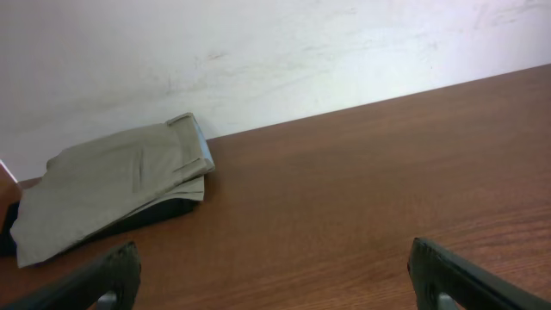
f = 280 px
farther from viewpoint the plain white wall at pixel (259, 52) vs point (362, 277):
the plain white wall at pixel (259, 52)
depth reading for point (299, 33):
55 cm
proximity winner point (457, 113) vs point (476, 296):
point (476, 296)
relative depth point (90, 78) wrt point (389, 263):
27 cm
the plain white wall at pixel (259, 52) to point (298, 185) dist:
29 cm
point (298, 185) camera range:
42 cm
